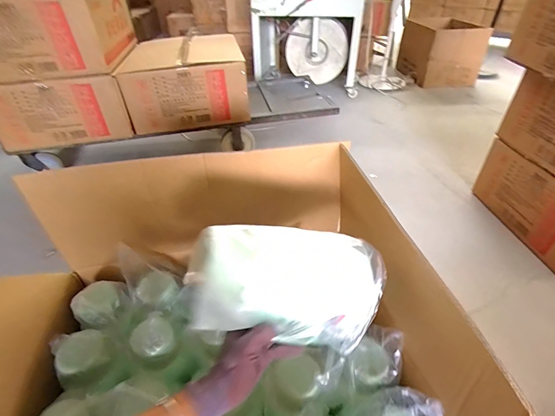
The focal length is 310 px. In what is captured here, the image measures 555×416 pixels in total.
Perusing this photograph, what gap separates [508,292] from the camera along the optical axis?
1028 mm

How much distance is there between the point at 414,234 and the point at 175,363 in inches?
36.76

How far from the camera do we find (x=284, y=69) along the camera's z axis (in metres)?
2.550

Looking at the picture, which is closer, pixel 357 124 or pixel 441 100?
pixel 357 124

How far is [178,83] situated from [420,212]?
108.8 cm

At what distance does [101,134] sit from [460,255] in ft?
4.719

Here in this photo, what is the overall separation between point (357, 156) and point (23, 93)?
4.400 ft

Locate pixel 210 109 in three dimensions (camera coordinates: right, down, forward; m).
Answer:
(-0.280, -0.411, 1.300)

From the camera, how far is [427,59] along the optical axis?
2.358m

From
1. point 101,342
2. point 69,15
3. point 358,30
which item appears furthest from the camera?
point 358,30

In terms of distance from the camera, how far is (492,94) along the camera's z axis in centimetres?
235.8

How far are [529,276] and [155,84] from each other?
1.486 meters

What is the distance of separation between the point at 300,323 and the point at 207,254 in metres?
0.161

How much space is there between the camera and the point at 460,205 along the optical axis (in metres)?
1.310

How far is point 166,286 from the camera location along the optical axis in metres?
0.668

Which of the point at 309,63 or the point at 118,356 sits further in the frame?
the point at 309,63

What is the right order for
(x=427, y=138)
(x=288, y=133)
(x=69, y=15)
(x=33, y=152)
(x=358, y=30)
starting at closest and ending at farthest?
(x=69, y=15), (x=33, y=152), (x=288, y=133), (x=427, y=138), (x=358, y=30)

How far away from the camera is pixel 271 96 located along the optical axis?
1808 millimetres

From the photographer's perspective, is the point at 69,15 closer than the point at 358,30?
Yes

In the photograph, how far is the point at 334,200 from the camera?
0.740 metres

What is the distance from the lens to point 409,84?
2.455m

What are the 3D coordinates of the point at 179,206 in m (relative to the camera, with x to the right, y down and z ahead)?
(-0.230, -0.004, 0.730)

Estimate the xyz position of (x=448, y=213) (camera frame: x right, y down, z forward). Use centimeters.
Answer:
(69.7, 2.4, 126.3)
